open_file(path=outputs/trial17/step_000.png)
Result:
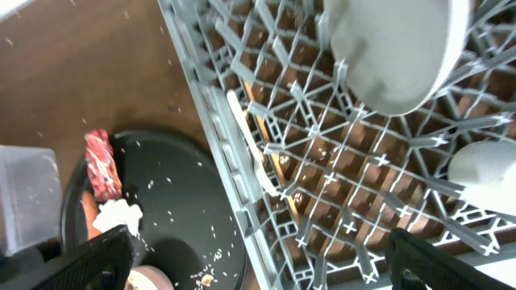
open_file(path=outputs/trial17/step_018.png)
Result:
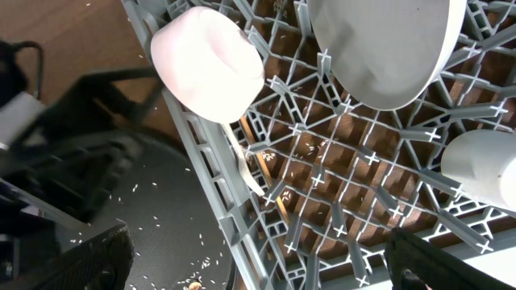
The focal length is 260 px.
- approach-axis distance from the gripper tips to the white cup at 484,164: 4.9 inches
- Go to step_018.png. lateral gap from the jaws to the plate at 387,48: right: 4.5 inches
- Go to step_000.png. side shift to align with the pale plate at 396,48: right: 5.3 inches
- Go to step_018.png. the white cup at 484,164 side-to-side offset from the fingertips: right: 7.7 inches
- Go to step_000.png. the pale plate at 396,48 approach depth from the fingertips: 7.8 inches
